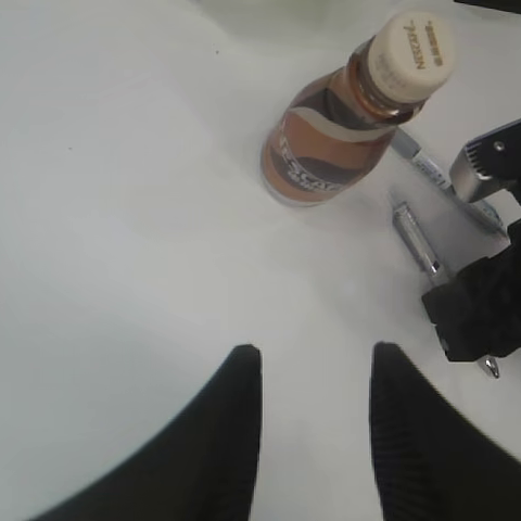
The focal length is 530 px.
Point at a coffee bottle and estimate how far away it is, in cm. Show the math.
Pixel: (334, 132)
Opposite edges: (321, 77), (392, 136)
Size in pixels = sqrt((392 - 321)^2 + (136 - 77)^2) = 92 px
Actual size ≈ 4.5 cm
Depth = focal length * actual size / size in pixels = 530 * 4.5 / 92 = 25.9 cm
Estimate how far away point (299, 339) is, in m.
0.34
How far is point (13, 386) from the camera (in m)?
0.29
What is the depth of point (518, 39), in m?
0.44
